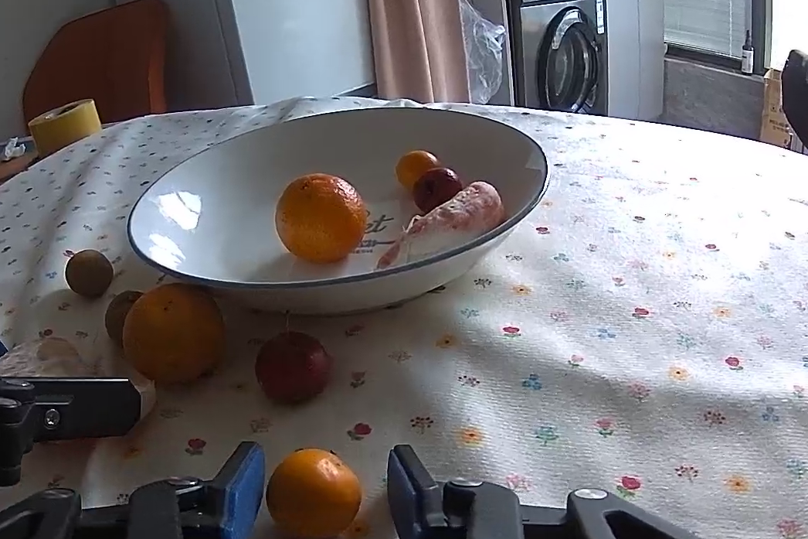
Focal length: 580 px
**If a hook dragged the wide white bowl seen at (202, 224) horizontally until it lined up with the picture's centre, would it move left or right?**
Right

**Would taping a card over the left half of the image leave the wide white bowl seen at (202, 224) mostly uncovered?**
No

